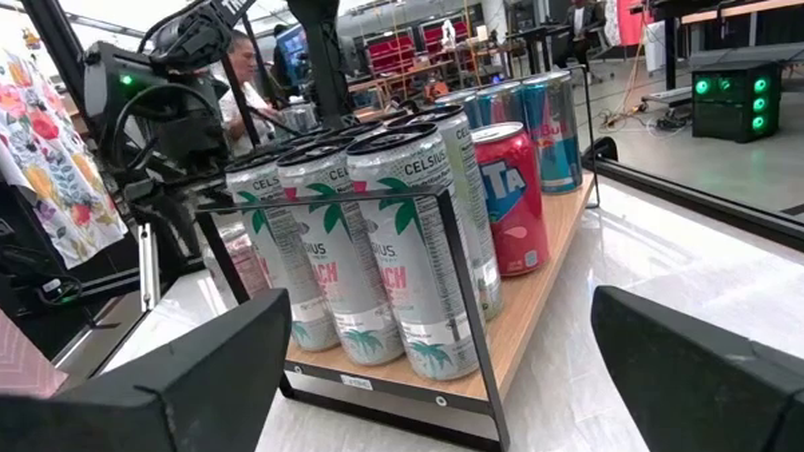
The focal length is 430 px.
> How far vertically does the red can at column 502, row 142 sit from the gripper's forward line, in the gripper's own frame (millimetres)?
Should be 6 mm up.
> Which way is the red can at column 502, row 142, left or right of the gripper jaws?
It's right for the red can at column 502, row 142.
> The silver can at column 252, row 175: nearer than 110 mm to the end effector's fingertips? Answer yes or no.
no
